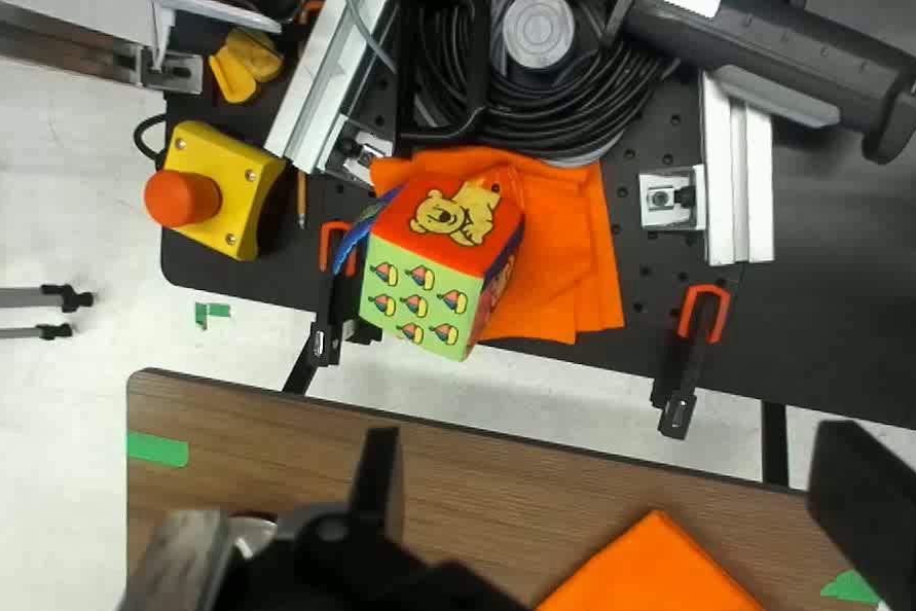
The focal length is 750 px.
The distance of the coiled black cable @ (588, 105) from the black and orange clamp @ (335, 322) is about 245 mm.
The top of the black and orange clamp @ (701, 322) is 40 mm above the work surface.
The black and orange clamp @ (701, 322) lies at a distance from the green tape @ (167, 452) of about 466 mm.
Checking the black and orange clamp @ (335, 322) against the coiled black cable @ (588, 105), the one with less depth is the coiled black cable.
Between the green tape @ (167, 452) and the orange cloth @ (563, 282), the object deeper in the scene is the green tape.
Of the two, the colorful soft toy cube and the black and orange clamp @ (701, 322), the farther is the black and orange clamp.
